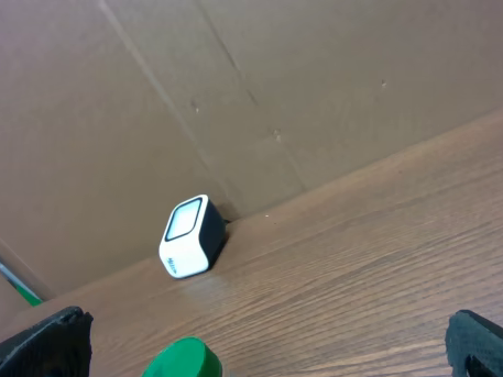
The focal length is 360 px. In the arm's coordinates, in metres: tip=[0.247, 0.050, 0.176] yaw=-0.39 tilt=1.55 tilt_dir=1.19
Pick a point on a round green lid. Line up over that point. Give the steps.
Round green lid: at (184, 372)
Going straight down, the gripper lands: below the picture
Offset right in the picture ≈ -0.144 m
Offset up in the picture ≈ 0.115 m
Picture right, in the arm's axes = (cos(yaw), sin(yaw)) = (cos(-0.39), sin(-0.39)) = (0.925, -0.380)
Picture up, in the arm's axes = (-sin(yaw), cos(yaw)) = (0.380, 0.925)
Move = offset right · picture right + offset up · picture up = -0.144 · (0.925, -0.380) + 0.115 · (0.380, 0.925) = (-0.089, 0.161) m
Target = tip + move = (0.247, 0.050) + (-0.089, 0.161) = (0.158, 0.211) m
Distance to move = √((-0.089)² + 0.161²) = 0.184 m
Lined up already (within 0.02 m)? 0.184 ≥ 0.02, so no
